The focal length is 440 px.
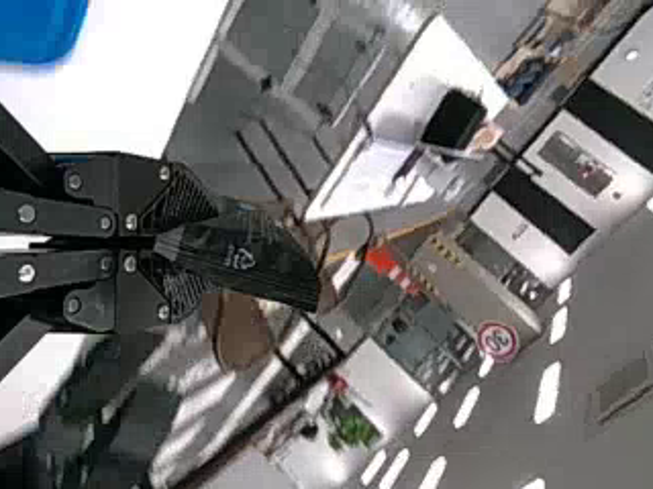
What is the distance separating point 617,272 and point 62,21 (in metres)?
7.812

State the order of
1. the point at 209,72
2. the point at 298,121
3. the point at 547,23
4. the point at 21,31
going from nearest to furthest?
1. the point at 21,31
2. the point at 209,72
3. the point at 298,121
4. the point at 547,23

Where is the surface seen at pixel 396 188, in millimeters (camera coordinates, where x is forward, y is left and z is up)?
(1624, -264, 208)

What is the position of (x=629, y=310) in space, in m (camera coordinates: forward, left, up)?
(4.823, -3.497, -0.768)

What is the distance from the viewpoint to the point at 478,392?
25.923 ft

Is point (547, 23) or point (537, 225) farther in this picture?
point (537, 225)

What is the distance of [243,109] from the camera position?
73.68 inches

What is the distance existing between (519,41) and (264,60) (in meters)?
3.130

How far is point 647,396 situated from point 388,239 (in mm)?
3418

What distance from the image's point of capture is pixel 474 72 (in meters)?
1.382

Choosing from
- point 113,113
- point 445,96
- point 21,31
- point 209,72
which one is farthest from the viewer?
point 209,72

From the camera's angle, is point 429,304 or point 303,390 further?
point 429,304

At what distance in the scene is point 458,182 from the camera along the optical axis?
150.5cm

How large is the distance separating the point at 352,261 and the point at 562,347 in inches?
130.35

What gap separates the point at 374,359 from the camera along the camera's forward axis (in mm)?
11172

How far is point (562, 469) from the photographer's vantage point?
3458mm

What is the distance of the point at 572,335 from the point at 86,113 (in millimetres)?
6807

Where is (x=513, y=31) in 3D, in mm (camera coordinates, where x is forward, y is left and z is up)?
(3605, -1583, 1810)

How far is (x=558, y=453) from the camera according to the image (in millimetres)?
3734

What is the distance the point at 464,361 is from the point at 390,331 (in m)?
1.756

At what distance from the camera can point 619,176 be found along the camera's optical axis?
27.192 ft

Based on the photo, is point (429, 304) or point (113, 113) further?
point (429, 304)

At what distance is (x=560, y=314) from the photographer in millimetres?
7457
